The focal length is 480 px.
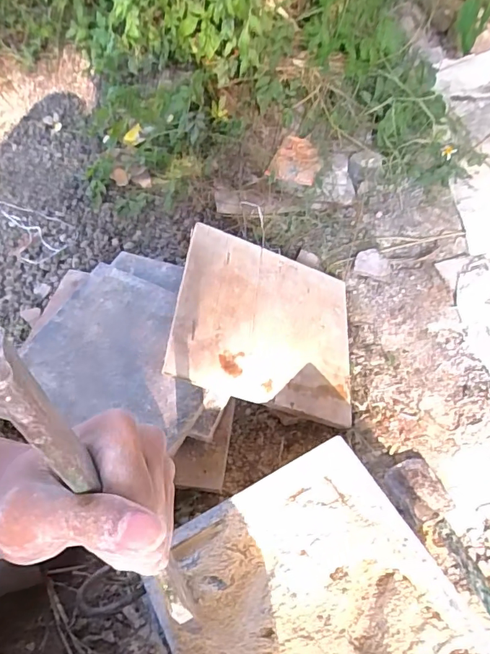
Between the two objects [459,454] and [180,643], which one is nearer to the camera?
[180,643]

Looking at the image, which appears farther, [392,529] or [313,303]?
[313,303]

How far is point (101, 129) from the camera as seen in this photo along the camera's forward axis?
935 millimetres

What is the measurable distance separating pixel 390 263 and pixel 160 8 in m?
0.642

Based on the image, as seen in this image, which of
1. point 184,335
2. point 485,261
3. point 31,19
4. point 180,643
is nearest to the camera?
point 180,643

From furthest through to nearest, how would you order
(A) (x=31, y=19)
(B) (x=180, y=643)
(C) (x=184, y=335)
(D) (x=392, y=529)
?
(A) (x=31, y=19), (C) (x=184, y=335), (D) (x=392, y=529), (B) (x=180, y=643)

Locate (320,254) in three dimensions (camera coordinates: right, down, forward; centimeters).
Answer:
(12.2, -11.6, 79.1)

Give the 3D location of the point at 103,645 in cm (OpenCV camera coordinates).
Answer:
(-15.2, 34.2, 48.3)

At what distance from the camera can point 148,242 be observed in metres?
0.821

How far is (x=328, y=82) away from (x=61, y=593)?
3.071ft

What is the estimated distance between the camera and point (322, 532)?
0.415 metres

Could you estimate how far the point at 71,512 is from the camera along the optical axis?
0.180 metres

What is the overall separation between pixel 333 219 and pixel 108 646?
698 millimetres

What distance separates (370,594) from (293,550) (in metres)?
0.073

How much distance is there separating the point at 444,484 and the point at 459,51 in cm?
98.6

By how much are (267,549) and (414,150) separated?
77.9 cm

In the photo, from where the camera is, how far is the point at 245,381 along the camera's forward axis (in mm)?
580

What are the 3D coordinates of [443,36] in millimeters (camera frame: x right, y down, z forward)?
(452, -656, 1157)

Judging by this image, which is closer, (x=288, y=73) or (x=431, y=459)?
(x=431, y=459)

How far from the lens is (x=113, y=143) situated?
932 millimetres

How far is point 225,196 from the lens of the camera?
2.791 ft

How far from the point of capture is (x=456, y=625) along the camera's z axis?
1.221 ft

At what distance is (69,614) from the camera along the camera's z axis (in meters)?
0.502
